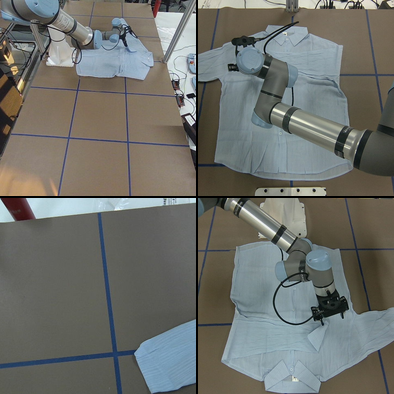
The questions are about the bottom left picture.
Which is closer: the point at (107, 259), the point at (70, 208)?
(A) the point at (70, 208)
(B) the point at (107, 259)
B
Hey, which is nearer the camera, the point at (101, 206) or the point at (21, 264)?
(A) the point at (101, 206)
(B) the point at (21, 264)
B
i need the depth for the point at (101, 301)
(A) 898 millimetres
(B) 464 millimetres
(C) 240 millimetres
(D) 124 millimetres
B
